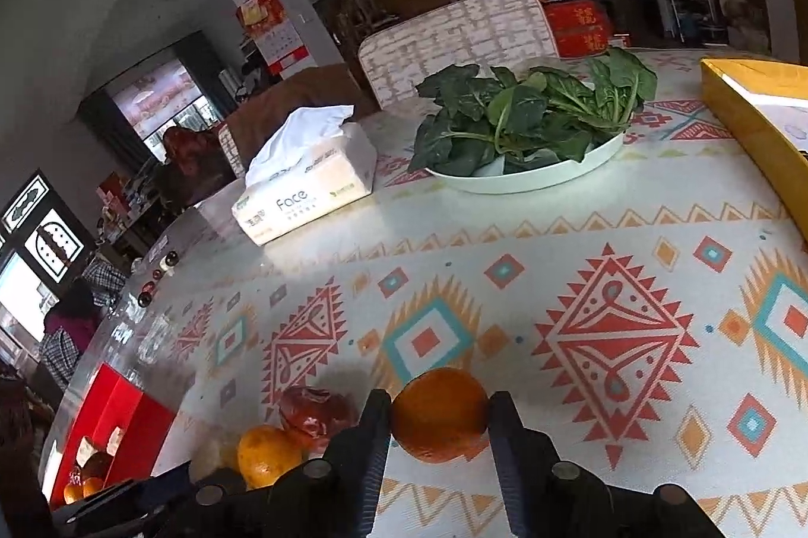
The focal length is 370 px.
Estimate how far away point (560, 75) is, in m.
0.195
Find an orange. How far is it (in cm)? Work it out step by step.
Location: (440, 414)
Edge pixels: (398, 442), (483, 387)
Apparent size = √((483 − 398)² + (442 − 387)²) = 101 px
Actual size ≈ 3.4 cm
Depth = focal length × actual size ÷ apparent size = 370 × 3.4 ÷ 101 = 12.5 cm
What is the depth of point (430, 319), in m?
0.192
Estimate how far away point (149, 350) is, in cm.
34.4
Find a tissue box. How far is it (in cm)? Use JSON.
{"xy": [334, 175], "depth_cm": 29.6}
